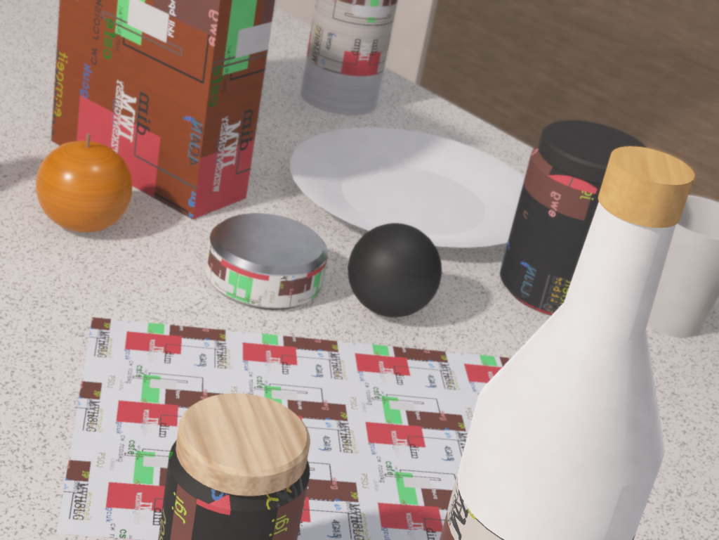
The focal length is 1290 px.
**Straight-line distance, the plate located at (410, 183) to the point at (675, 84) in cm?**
Best guess: 277.2 centimetres.

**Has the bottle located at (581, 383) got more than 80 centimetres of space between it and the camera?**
No.

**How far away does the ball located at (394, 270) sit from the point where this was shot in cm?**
I'd estimate 87.6 centimetres.

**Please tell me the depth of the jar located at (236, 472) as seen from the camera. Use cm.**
57.3 centimetres or so.

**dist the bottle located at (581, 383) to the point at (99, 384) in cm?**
39.8 centimetres

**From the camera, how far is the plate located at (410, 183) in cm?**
Its depth is about 110.6 centimetres.

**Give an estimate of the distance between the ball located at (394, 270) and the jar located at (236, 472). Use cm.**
They're about 32.6 centimetres apart.

